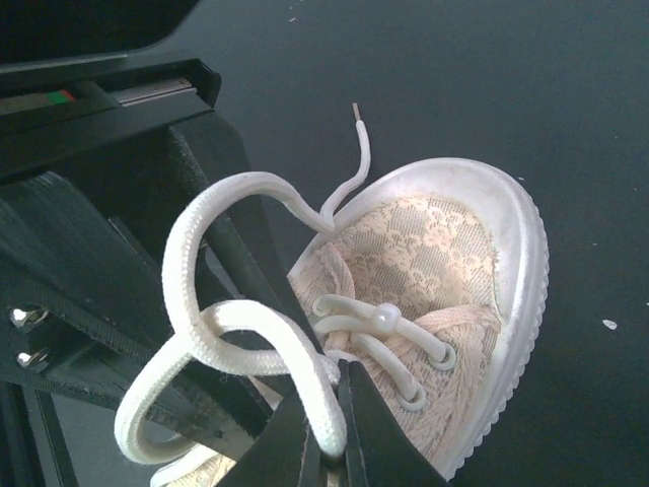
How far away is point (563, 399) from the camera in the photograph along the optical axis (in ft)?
0.485

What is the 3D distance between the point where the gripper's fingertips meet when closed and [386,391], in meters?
0.030

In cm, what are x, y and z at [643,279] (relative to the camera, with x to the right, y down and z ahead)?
(13.1, 1.4, 15.9)

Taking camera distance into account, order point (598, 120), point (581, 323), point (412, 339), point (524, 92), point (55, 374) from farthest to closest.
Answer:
point (524, 92) → point (598, 120) → point (581, 323) → point (412, 339) → point (55, 374)

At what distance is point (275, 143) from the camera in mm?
274

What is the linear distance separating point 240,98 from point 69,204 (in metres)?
0.268

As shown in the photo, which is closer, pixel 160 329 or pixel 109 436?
pixel 160 329

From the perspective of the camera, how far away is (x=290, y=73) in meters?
0.310

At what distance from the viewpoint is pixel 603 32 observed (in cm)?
22.9

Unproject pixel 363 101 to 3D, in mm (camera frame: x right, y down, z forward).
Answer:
(29, -96, 266)

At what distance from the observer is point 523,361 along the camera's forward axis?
0.128 m

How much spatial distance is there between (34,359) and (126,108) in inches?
2.52

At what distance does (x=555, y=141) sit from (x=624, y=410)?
130 mm

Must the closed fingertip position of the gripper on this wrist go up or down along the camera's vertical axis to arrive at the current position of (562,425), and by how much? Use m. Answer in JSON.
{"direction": "down", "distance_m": 0.033}

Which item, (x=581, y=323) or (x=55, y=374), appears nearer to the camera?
(x=55, y=374)

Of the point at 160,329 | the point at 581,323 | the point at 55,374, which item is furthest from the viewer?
the point at 581,323

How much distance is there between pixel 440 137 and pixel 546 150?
0.055 meters

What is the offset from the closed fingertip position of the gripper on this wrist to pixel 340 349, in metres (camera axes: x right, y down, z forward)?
(0.004, 0.001, 0.033)

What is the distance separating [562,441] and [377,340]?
82 mm

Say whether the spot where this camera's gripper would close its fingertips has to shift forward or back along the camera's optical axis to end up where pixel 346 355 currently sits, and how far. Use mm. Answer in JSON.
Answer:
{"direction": "forward", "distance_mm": 29}

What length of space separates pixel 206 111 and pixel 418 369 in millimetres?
96

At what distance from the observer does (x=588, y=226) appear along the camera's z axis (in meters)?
0.177

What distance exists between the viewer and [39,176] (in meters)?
0.070

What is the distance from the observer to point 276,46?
0.338 meters

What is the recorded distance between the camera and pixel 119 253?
2.87 inches

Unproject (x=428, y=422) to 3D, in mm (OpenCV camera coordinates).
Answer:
(31, 51, 113)

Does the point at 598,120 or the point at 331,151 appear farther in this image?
the point at 331,151
